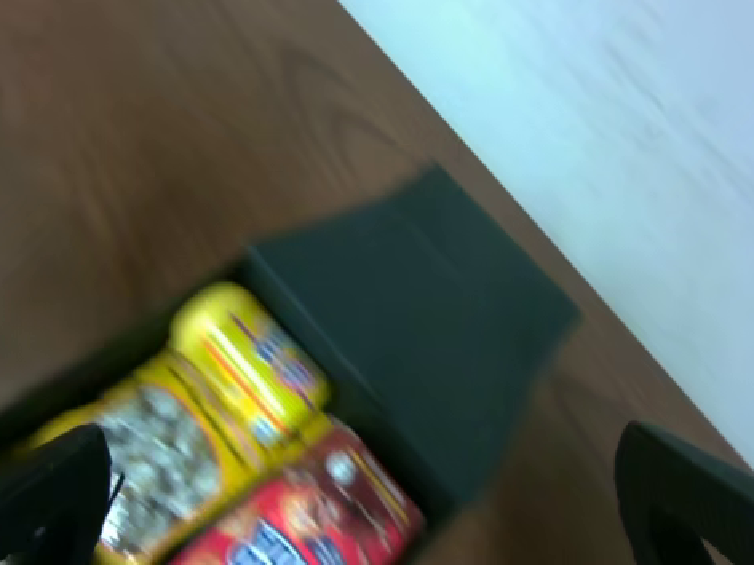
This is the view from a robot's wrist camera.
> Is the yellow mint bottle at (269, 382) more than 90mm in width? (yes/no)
No.
